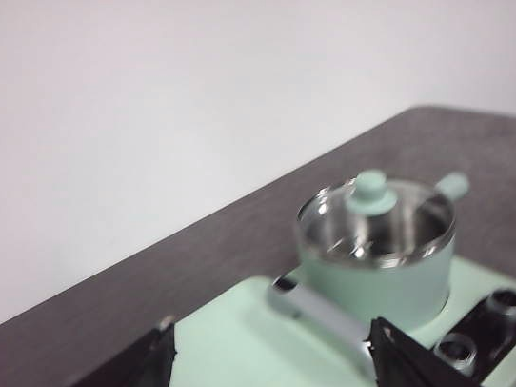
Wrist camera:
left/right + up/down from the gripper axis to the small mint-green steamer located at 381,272 Right by 0.094 metres and down by 0.098 metres.
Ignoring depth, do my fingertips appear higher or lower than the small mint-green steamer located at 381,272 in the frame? Lower.
